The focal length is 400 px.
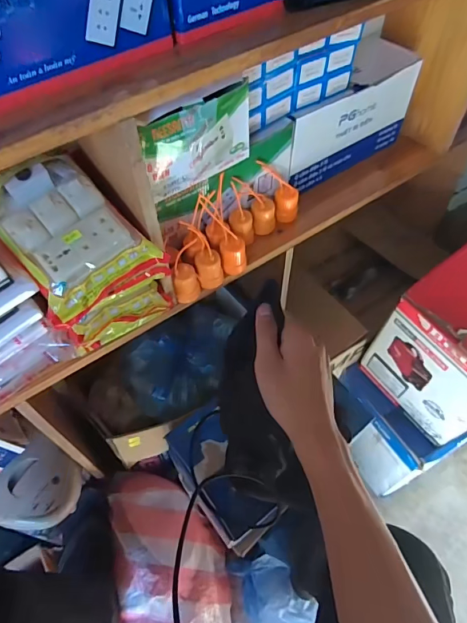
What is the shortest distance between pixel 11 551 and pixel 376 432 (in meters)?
0.83

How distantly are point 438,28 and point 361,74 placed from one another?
142mm

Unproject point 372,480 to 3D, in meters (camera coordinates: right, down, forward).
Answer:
(0.354, 0.436, 1.030)

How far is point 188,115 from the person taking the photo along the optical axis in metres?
0.45

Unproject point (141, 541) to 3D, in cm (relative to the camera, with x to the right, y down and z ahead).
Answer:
(-17.9, 44.6, 74.3)

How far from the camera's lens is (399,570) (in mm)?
324

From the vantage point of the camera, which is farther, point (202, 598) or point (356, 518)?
point (202, 598)

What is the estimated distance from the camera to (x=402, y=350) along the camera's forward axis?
0.77 meters

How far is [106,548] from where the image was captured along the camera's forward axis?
77.4 centimetres

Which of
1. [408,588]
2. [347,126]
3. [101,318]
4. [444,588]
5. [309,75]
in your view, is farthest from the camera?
[347,126]

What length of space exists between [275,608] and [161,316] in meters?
0.64

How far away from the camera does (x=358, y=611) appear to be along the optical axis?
32.9cm

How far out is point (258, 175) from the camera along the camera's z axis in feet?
2.11

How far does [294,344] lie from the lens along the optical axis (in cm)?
38.3

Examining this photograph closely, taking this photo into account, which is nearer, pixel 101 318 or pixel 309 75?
pixel 101 318

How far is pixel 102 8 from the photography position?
36.0 centimetres

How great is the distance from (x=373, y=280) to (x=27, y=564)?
105.6 centimetres

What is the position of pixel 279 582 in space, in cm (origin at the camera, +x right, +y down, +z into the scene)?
(9.2, 55.1, 79.5)

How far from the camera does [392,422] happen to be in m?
0.88

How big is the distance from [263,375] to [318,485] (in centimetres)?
11.1

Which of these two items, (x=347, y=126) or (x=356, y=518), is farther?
(x=347, y=126)

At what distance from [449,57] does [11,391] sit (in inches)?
34.36

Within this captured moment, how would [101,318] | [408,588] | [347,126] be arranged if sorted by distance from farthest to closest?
1. [347,126]
2. [101,318]
3. [408,588]
